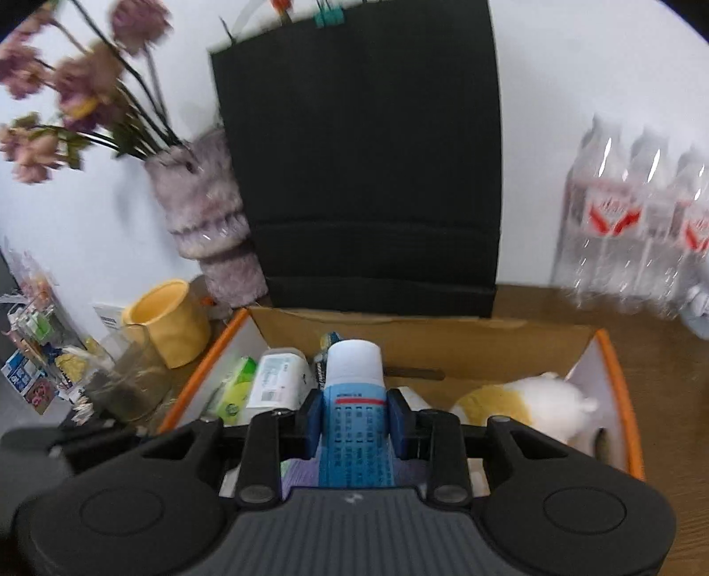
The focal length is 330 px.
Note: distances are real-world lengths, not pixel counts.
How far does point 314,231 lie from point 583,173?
285mm

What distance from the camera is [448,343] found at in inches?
10.71

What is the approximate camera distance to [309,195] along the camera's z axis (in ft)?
0.95

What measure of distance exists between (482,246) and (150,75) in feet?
1.23

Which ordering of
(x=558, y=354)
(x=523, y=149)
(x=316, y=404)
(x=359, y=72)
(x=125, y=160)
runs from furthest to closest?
(x=125, y=160)
(x=523, y=149)
(x=558, y=354)
(x=359, y=72)
(x=316, y=404)

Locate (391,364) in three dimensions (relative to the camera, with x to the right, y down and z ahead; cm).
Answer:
(3.4, 4.3, 31.1)

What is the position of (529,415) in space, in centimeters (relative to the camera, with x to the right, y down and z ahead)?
(12.1, 6.7, 19.9)

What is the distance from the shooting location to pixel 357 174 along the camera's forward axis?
0.860 ft

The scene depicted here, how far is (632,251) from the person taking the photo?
0.892 ft

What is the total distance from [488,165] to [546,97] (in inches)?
5.76

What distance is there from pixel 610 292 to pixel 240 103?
47.6cm

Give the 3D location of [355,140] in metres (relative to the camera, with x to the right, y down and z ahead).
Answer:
(0.000, -0.146, 0.242)

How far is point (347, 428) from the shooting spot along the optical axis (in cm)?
11.5

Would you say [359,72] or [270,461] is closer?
[270,461]

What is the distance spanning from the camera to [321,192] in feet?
0.93

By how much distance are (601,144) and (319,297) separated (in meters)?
0.35

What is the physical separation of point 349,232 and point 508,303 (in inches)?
8.30

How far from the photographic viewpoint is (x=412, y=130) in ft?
0.72

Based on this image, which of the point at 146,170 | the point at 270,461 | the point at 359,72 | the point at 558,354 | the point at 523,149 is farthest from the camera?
the point at 146,170

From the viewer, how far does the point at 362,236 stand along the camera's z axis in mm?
304

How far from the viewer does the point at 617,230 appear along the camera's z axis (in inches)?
9.94

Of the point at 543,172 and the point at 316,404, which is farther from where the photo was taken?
the point at 543,172
